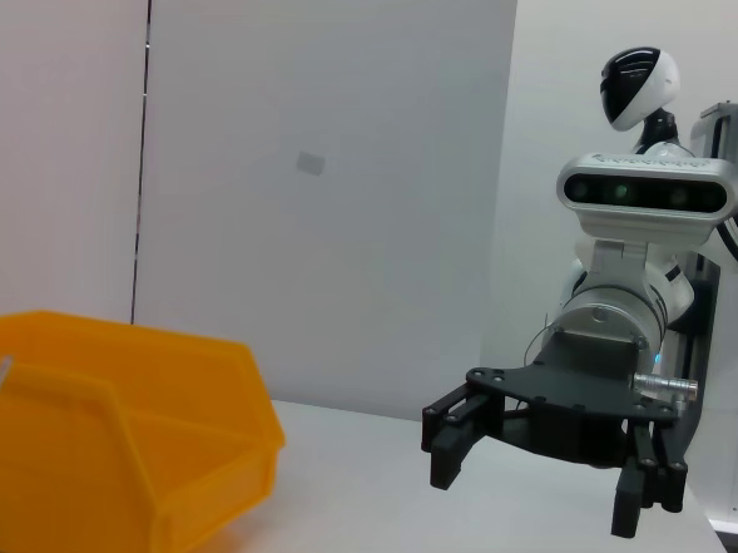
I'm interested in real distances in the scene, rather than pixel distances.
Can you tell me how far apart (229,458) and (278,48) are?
1.557 ft

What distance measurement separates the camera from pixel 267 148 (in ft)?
2.73

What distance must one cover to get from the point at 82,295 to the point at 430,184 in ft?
1.23

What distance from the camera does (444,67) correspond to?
30.92 inches

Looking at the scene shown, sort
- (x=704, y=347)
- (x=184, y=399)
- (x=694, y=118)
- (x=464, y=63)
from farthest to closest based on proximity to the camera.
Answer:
(x=694, y=118) > (x=704, y=347) > (x=464, y=63) > (x=184, y=399)

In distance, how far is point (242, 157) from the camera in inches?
33.04

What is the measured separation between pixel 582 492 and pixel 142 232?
0.54 meters

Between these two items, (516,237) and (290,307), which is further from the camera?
(516,237)

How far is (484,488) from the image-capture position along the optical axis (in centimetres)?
61.9

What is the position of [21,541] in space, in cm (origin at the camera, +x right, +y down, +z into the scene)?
(-19.5, 14.9, 42.9)

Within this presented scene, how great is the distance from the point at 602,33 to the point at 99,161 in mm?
1864

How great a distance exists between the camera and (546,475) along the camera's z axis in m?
0.66

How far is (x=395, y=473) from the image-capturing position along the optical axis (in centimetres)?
63.6

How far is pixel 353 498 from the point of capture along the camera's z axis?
57.3cm

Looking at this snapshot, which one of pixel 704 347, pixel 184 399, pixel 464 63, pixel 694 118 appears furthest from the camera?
pixel 694 118

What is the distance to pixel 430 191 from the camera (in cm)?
79.7

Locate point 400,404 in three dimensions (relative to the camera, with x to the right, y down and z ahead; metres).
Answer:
(0.034, 0.137, 0.819)

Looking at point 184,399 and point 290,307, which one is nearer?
point 184,399

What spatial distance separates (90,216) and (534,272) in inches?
68.55

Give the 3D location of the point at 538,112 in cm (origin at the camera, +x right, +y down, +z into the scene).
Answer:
(50.3, -49.0, 229.7)

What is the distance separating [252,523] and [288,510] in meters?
0.03

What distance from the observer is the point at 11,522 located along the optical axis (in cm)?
42.8

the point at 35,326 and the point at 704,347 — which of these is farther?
the point at 704,347
